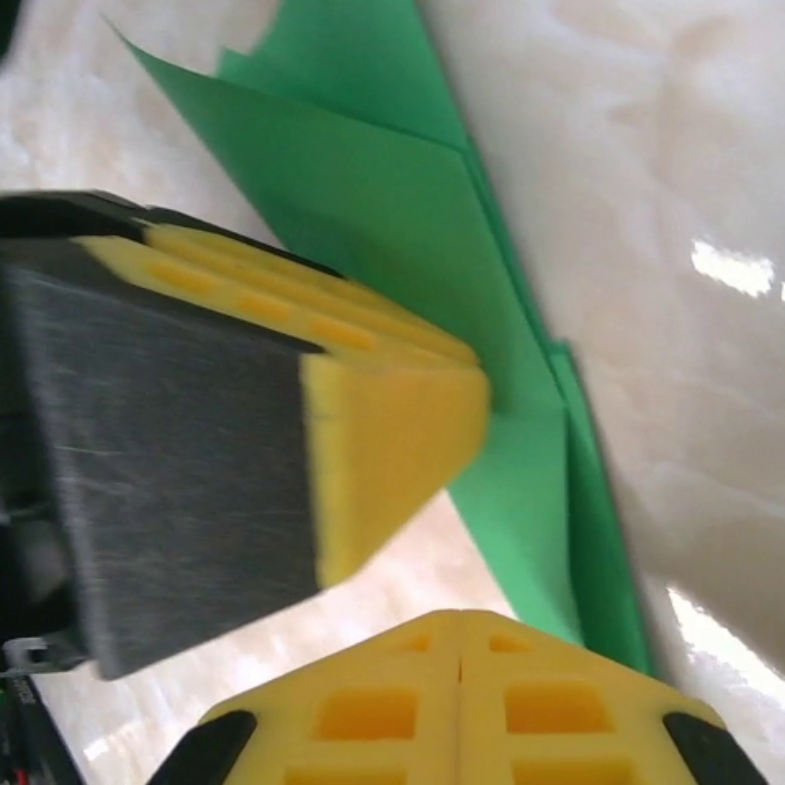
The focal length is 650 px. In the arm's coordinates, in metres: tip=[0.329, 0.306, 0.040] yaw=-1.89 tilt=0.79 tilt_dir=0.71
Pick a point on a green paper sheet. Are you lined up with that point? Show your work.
Green paper sheet: at (334, 123)
Where the gripper would land if lowered vertically: (561, 590)
Offset right in the image: about -0.047 m
Offset up in the image: about 0.088 m
Image right, in the arm's axes = (cos(yaw), sin(yaw)) = (cos(-1.89), sin(-1.89)) = (-0.314, -0.949)
Image up, in the arm's axes = (-sin(yaw), cos(yaw)) = (0.949, -0.314)
Move = offset right * image right + offset up * image up = -0.047 * (-0.314, -0.949) + 0.088 * (0.949, -0.314) = (0.098, 0.017) m
Goal = tip + move = (0.329, 0.306) + (0.098, 0.017) = (0.427, 0.323) m
Length of the move = sqrt(0.098^2 + 0.017^2) = 0.099 m
Lined up (within 0.02 m)? 0.099 >= 0.02, so no
